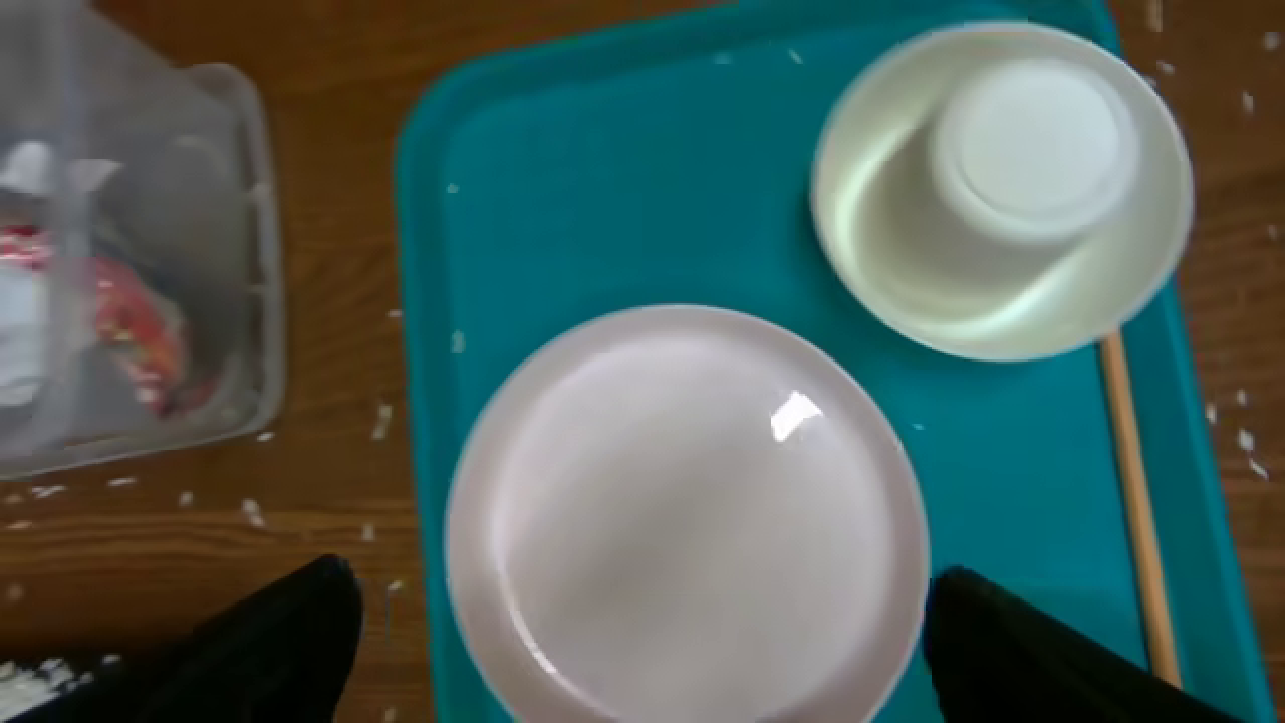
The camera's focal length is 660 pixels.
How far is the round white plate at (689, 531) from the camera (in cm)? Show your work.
Real span ≈ 18.8 cm
Opposite edges: (448, 515), (922, 515)
Span in the image = 922 − 448 = 474 px
Depth = focal length × real span / span in the image = 660 × 18.8 / 474 = 26.2 cm
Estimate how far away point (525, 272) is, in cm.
29.7
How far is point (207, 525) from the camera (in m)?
0.313
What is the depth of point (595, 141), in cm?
29.7
